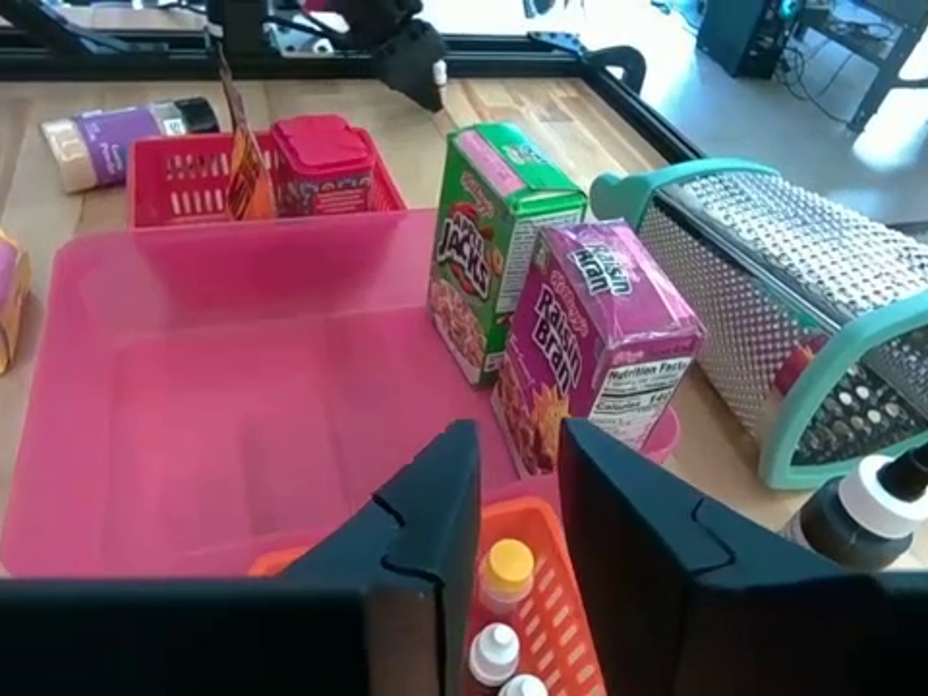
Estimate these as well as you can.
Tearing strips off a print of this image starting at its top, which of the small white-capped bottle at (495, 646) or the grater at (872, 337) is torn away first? the grater
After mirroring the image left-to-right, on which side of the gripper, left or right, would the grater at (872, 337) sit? left
